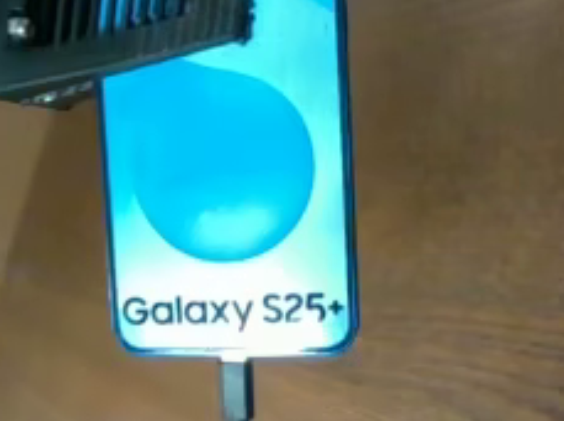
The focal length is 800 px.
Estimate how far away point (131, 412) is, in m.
0.537
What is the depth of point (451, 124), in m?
0.352
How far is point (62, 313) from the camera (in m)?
0.711
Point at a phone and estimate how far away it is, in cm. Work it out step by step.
Pixel: (225, 121)
Edge pixels: (102, 92), (346, 80)
Apparent size = √((346 - 102)² + (92 - 80)²) = 244 px
Actual size ≈ 7.3 cm
Depth = focal length · actual size / apparent size = 800 · 7.3 / 244 = 23.9 cm
